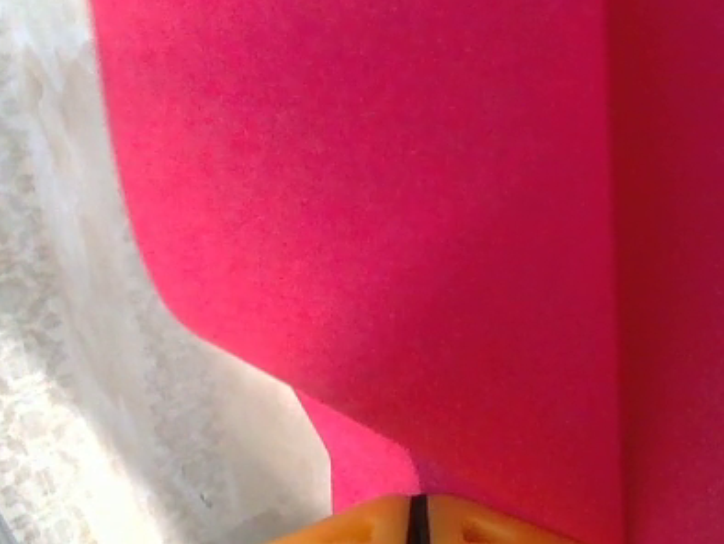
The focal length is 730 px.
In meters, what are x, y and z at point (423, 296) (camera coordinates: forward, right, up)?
(0.085, 0.007, -0.003)

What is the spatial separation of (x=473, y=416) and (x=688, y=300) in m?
0.032

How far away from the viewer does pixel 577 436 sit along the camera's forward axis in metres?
0.072

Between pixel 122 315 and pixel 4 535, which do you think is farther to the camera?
pixel 4 535

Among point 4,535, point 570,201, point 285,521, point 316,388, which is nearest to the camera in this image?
point 570,201

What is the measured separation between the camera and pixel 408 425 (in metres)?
0.094

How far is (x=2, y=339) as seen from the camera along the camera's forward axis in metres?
0.302

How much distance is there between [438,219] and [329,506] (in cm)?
6.1

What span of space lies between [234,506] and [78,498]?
0.474 ft

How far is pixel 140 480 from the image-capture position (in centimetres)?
20.1

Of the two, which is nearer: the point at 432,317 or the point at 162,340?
the point at 432,317

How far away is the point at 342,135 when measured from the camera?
8.9 cm

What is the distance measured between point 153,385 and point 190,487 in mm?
25

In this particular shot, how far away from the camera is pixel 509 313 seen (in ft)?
0.245

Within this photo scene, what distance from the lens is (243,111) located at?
107 millimetres

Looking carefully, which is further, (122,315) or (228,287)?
(122,315)

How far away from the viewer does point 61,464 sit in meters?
0.275

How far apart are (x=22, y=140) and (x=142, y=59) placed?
0.312 ft

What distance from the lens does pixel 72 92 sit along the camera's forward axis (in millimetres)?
166

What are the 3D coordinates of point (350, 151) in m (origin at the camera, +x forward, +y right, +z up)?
(0.089, -0.001, 0.015)

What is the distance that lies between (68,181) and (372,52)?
0.413 feet

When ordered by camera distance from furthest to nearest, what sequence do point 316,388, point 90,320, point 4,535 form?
point 4,535
point 90,320
point 316,388

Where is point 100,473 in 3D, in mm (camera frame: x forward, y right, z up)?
(234, -82, -63)
